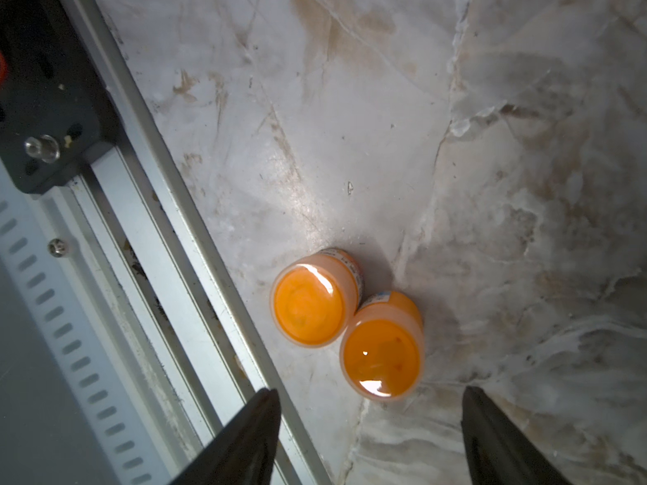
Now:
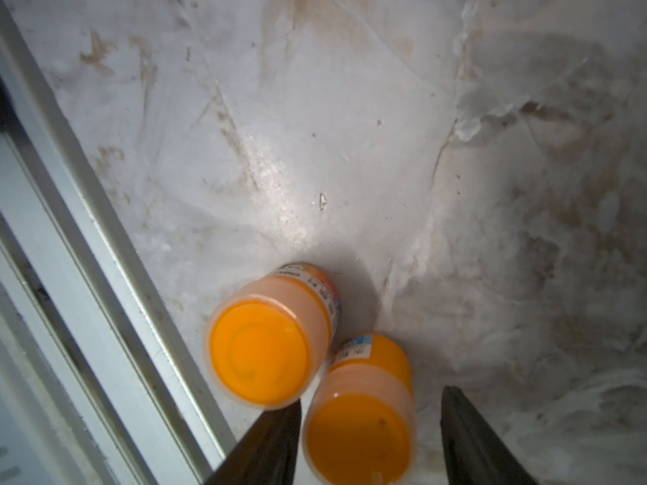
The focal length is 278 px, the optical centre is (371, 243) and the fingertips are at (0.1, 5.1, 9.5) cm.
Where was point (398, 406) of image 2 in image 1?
[410, 331]
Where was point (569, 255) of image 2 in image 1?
[545, 222]
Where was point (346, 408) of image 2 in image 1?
[371, 330]
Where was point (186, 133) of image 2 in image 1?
[248, 140]
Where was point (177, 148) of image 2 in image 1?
[241, 152]
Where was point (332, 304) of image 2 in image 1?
[359, 277]
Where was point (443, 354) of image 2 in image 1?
[447, 306]
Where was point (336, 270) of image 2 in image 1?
[361, 241]
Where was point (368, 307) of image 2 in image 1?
[386, 269]
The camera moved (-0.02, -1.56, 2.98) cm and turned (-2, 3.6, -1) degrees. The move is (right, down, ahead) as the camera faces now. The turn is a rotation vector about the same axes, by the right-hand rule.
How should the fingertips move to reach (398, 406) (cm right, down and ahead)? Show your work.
Match in image 1: (410, 331)
Lens distortion: small
Without the rotation = (410, 331) rotated by (2, -3.6, 1) degrees = (391, 320)
Shift in y = 320 - 406 = -86 px
Pixels from centre = 320 - 243 = 77 px
Depth = (focal length * move down - pixels from centre * move ahead) / shift = (278 * (-1.56) - 77 * 2.98) / (-86) = (-433.68 - 229.46) / (-86) = -663.14 / (-86) = 7.7 cm
Right of the camera ≈ 0.7 cm
Down from the camera ≈ 4.2 cm
From the fingertips = (right, down, depth) - fingertips = (0.7, 4.2, 7.7) - (0.1, 5.1, 9.5) = (0.6, -0.9, -1.8) cm
Would closing now pinch that exact spot? maybe
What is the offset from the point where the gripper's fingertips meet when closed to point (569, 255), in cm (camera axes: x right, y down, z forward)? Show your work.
Match in image 1: (545, 222)
Lens distortion: small
Without the rotation = (545, 222) rotated by (2, -3.6, 1) degrees = (522, 216)
Shift in x = 522 - 569 = -47 px
Pixels from centre = 522 - 371 = 151 px
Depth = (focal length * move right - pixels from centre * move ahead) / shift = (278 * (-0.02) - 151 * 2.98) / (-47) = (-5.56 - 449.98) / (-47) = -455.54 / (-47) = 9.7 cm
Right of the camera = (x - centre x) * depth / focal length = (569 - 371) * 9.7 / 278 = 6.9 cm
Down from the camera = (y - centre y) * depth / focal length = (255 - 243) * 9.7 / 278 = 0.4 cm
From the fingertips = (right, down, depth) - fingertips = (6.9, 0.4, 9.7) - (0.1, 5.1, 9.5) = (6.8, -4.7, 0.2) cm
Would closing now pinch that exact spot? no
